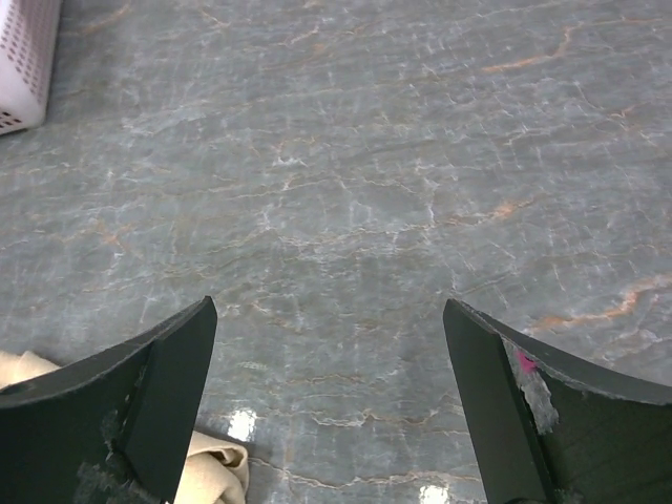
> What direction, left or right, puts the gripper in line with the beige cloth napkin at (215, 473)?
left
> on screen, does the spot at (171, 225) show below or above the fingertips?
above
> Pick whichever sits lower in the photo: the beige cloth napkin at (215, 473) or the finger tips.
the beige cloth napkin at (215, 473)
